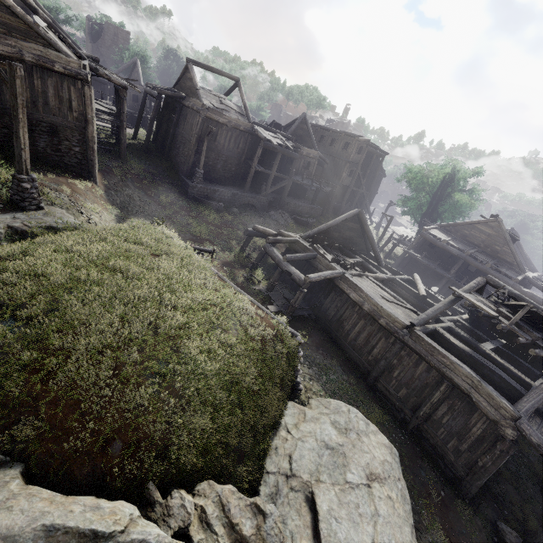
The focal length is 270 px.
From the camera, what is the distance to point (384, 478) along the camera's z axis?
8375mm

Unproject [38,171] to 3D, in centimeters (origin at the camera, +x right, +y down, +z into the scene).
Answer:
(-1194, -511, 1392)

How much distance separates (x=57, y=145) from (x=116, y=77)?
741cm

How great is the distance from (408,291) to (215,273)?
46.9 feet

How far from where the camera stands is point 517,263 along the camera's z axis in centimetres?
2444

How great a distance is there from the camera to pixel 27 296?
669 centimetres

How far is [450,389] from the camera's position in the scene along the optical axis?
11.0 meters

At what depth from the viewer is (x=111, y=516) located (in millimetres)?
4195

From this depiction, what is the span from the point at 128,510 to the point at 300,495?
4820 millimetres

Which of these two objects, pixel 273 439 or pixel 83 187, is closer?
pixel 273 439

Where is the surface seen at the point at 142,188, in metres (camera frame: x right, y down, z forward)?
(-9.74, -6.27, 20.58)

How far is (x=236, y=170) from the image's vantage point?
26938 mm

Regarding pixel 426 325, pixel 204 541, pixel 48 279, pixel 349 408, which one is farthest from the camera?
pixel 426 325

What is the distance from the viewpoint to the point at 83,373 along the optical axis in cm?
574

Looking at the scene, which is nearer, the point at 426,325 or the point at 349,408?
the point at 349,408

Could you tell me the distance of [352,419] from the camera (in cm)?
952

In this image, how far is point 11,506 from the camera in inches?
155

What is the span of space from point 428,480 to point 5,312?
14.5 m

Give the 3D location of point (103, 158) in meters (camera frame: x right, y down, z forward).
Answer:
(-12.00, -8.07, 19.34)

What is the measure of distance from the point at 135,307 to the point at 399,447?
11.3 metres

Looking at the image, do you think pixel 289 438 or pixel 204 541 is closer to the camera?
pixel 204 541

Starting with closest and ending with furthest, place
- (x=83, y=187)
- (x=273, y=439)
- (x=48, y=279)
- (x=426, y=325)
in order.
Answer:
1. (x=48, y=279)
2. (x=273, y=439)
3. (x=426, y=325)
4. (x=83, y=187)

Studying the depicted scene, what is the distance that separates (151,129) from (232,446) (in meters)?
27.4
